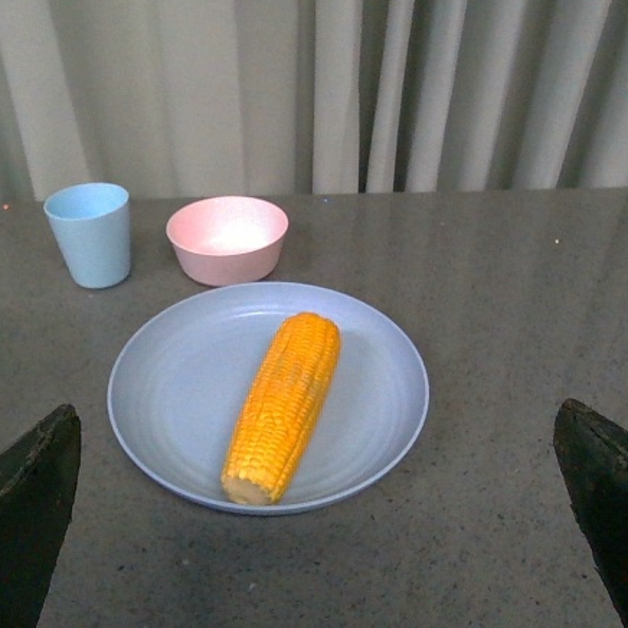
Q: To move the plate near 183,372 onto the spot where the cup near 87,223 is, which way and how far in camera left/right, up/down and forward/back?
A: Left: 0.09 meters; up: 0.12 meters; forward: 0.06 meters.
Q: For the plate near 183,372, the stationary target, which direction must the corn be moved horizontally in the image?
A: Left.
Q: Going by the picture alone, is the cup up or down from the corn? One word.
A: Up.
